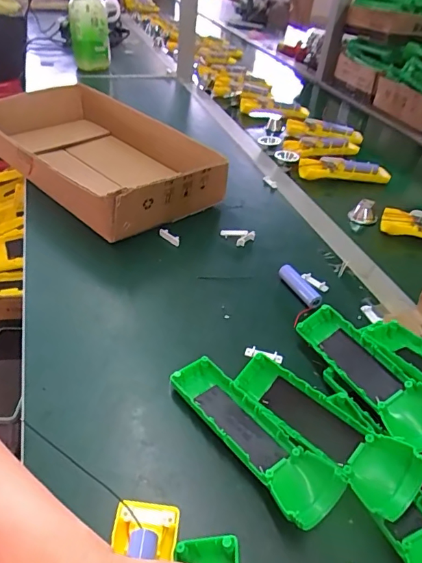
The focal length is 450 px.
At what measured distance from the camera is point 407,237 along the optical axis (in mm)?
663

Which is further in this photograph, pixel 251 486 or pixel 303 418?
pixel 303 418

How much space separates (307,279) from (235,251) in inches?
4.22

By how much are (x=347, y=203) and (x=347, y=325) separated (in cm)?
43.4

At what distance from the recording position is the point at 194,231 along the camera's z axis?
2.059ft

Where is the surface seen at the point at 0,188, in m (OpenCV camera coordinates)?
(-0.405, -0.179, 0.860)

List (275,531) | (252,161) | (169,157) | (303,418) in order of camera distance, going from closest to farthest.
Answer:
(275,531) → (303,418) → (169,157) → (252,161)

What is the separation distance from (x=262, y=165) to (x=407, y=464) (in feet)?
2.023

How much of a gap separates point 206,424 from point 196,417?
0.61 inches

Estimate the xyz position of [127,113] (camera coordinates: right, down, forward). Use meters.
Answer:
(-0.151, -0.304, 0.806)

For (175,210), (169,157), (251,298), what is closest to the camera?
(251,298)

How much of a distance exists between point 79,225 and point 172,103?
2.253ft

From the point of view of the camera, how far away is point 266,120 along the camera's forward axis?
1.062 metres

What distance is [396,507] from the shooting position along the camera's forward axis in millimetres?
311

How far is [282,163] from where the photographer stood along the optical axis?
83.4cm

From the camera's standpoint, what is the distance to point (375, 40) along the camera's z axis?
4.108 ft

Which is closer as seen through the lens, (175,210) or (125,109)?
(175,210)

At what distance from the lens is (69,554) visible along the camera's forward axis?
0.689 feet

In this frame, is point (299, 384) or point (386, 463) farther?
point (299, 384)

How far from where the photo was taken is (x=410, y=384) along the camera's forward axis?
368 millimetres

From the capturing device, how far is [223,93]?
115.9 cm

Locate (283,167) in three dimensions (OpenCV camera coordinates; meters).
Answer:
(0.136, -0.213, 0.834)

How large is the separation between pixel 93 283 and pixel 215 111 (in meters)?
0.700
